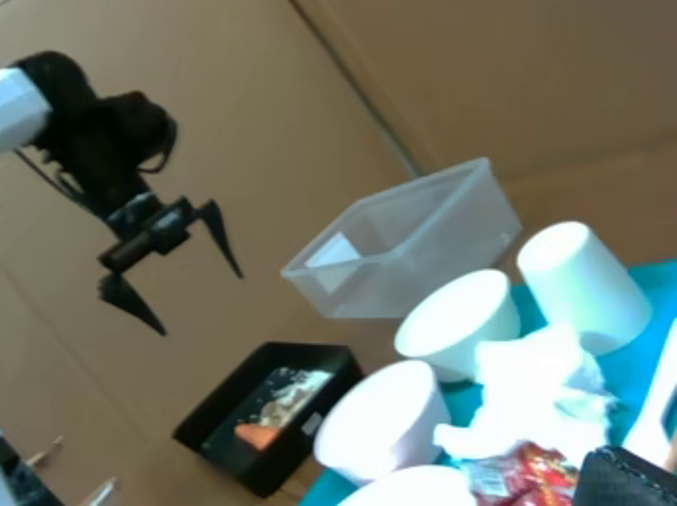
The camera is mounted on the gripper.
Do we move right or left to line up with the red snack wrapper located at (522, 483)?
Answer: Hmm, right.
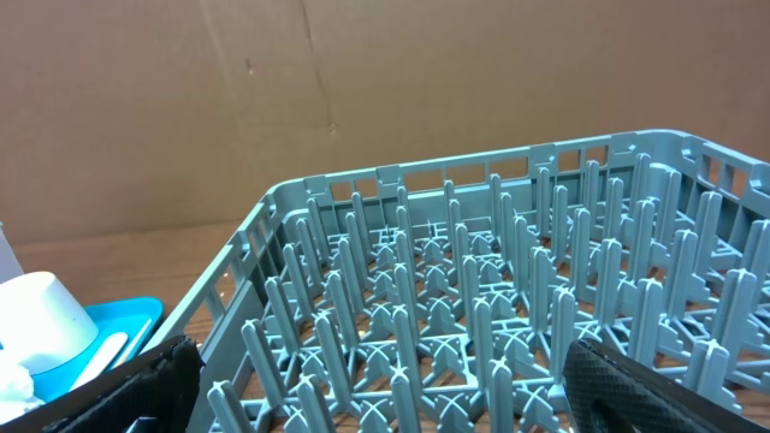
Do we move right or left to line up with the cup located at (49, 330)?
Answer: Hmm, left.
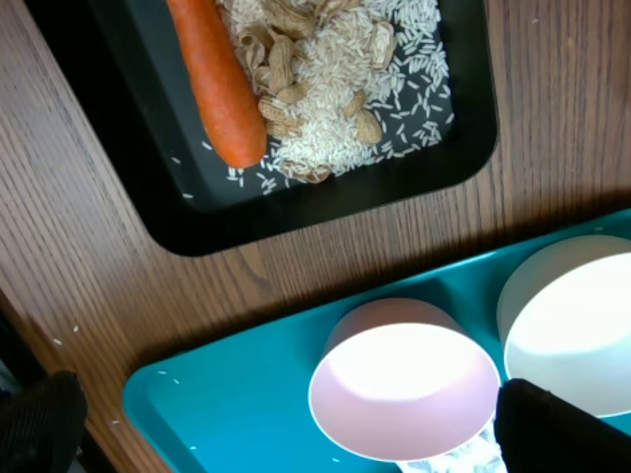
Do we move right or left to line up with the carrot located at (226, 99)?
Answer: Hmm, left.
